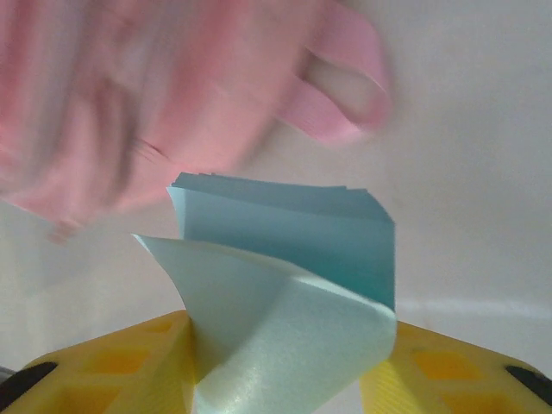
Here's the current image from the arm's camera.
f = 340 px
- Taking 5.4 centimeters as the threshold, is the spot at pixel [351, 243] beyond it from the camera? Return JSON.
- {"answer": true}
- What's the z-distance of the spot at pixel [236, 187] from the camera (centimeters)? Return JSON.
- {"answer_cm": 8.0}
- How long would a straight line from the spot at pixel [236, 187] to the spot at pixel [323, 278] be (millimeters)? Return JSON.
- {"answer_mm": 29}
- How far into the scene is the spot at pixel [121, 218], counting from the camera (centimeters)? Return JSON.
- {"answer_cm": 28.2}
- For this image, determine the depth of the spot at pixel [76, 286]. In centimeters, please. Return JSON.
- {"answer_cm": 33.8}
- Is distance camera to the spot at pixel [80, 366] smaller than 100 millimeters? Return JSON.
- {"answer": true}
